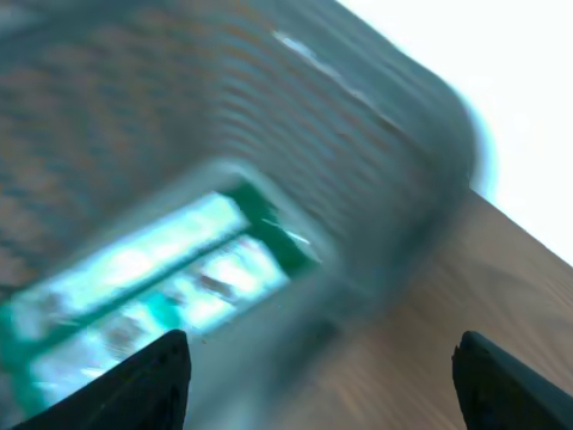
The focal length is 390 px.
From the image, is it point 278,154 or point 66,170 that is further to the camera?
point 278,154

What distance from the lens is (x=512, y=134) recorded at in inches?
17.94

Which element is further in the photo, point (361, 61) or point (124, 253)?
point (124, 253)

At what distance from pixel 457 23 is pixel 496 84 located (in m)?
0.083

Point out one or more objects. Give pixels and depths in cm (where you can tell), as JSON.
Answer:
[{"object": "blurred green-and-white packet", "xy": [139, 293], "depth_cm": 41.9}, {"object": "black mesh basket", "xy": [328, 142]}]

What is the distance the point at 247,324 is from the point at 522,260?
381 mm

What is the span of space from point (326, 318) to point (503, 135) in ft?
1.038

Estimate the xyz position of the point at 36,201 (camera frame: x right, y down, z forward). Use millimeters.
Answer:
(-226, -12, 370)

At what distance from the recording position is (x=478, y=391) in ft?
0.253

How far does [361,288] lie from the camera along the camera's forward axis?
43.6 cm

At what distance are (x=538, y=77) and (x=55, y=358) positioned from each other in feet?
1.858

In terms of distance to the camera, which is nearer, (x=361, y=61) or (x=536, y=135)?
(x=361, y=61)

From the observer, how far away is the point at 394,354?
0.442 m

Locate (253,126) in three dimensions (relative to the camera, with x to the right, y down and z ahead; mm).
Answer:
(-36, -101, 444)

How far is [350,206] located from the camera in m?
0.423

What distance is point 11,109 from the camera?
30.6 centimetres

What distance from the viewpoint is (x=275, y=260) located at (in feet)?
1.472

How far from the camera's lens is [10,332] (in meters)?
0.395
